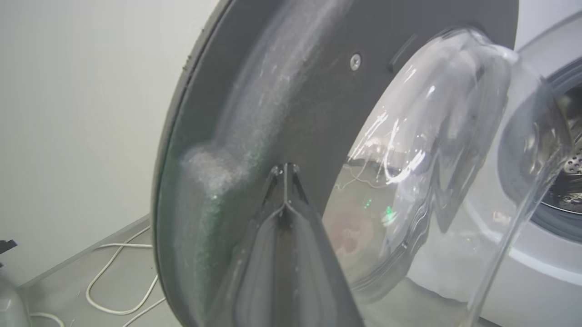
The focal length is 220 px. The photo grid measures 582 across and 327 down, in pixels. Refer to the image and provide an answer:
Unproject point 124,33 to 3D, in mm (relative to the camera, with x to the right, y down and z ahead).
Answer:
(-427, -323, 567)

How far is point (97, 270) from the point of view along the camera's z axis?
68.9 centimetres

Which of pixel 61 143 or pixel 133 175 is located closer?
pixel 61 143

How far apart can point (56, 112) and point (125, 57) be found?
0.217 metres

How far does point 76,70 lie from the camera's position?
0.535 m

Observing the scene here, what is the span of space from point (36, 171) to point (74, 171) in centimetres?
8.5

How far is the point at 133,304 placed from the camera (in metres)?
0.600

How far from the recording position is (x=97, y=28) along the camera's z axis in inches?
20.95

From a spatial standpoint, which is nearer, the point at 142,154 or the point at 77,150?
the point at 77,150

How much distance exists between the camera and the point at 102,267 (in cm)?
70.0

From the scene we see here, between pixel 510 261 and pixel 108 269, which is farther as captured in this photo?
pixel 108 269

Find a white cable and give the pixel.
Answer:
[101, 272]

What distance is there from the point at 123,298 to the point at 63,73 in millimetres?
614

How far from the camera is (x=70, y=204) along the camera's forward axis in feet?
2.114

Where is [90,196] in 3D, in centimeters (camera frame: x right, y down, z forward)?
(-61.3, 12.1, 67.8)

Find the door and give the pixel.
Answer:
(295, 91)

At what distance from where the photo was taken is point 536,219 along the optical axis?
39.2cm

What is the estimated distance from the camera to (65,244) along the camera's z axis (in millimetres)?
670

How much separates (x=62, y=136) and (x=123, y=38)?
30.3cm
